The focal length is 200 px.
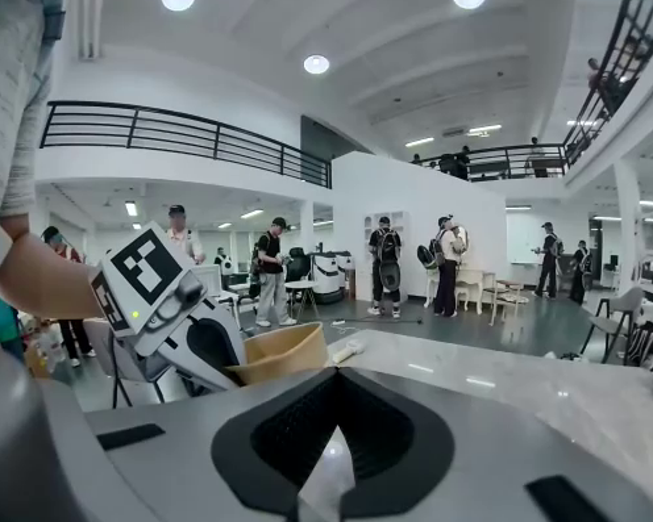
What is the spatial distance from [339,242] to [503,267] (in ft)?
11.29

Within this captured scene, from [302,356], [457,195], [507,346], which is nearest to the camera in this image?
[302,356]

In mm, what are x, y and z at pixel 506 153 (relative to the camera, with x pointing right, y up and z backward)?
(4136, 2594, -3314)

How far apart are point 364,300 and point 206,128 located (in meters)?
4.54

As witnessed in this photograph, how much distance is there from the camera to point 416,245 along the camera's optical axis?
356.0cm

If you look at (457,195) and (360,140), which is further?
(360,140)

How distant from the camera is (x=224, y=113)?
3.12 m

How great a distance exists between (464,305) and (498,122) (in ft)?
18.71

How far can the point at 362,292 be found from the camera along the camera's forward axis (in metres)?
4.33

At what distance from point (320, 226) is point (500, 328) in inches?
182.64

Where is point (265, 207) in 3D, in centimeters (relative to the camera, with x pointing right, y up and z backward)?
(-152.4, 134.2, -479.4)

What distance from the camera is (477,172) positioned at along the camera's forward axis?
12.687 ft

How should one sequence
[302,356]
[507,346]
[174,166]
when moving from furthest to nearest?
[174,166] > [507,346] > [302,356]

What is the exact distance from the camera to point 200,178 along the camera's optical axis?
2.95 m

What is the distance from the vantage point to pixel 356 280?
443.9 centimetres

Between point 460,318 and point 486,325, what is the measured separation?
1.391 feet

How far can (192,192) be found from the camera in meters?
3.34

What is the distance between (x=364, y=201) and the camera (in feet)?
13.76

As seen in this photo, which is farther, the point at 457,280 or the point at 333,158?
the point at 333,158

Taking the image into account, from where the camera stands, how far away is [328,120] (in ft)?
14.92

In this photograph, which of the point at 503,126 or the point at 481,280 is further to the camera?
the point at 503,126

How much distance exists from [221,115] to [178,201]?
1.99 meters

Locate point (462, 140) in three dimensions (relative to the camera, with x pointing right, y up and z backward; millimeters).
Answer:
(4129, 3803, -4840)
